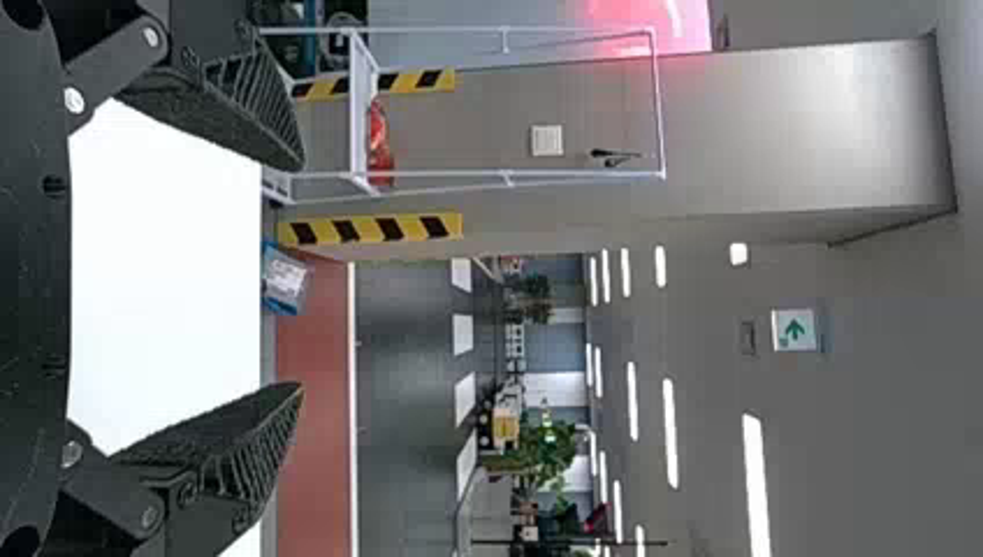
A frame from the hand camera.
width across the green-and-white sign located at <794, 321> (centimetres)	23
